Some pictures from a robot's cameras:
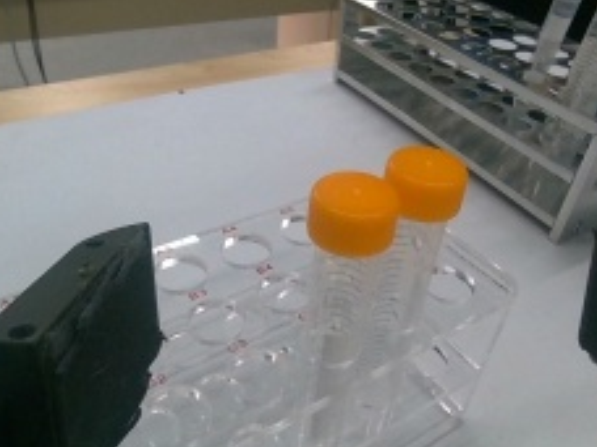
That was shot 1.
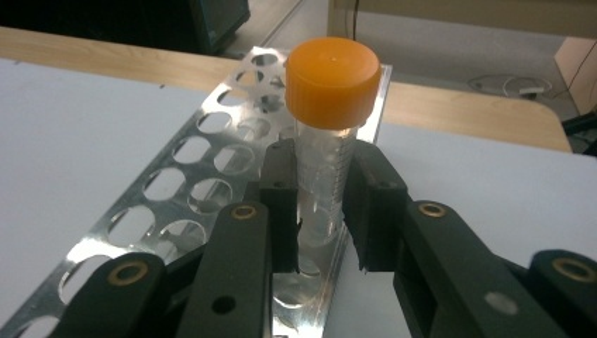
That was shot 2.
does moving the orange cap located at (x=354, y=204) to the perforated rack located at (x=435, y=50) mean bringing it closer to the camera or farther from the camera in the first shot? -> farther
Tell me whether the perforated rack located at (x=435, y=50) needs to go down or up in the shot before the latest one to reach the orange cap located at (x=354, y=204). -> down
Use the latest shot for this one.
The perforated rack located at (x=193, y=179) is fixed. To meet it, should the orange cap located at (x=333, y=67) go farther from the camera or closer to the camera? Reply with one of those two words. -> farther
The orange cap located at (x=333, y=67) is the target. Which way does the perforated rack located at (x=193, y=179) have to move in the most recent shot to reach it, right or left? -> right
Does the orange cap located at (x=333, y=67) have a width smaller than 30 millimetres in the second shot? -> Yep.
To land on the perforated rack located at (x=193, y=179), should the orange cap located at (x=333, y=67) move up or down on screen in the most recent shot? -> down
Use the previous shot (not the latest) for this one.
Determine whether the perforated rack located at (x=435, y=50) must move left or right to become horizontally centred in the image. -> left
